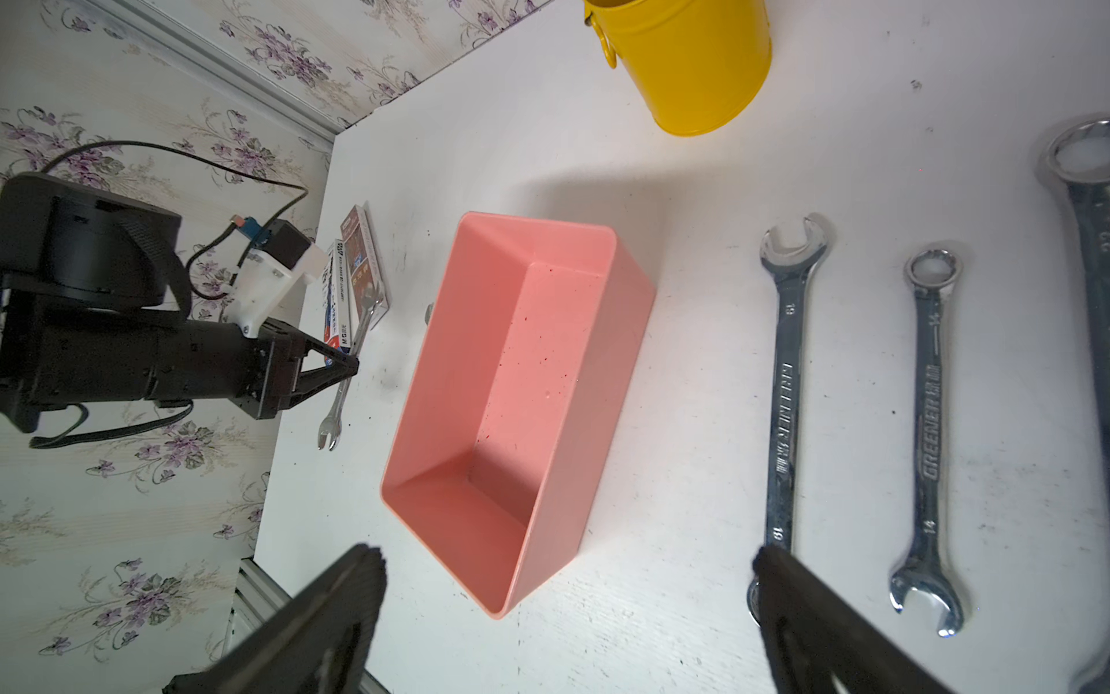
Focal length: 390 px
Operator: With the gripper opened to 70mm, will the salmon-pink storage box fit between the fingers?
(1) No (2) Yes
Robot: (1) No
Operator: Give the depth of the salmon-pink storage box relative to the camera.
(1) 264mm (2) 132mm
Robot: (1) 264mm
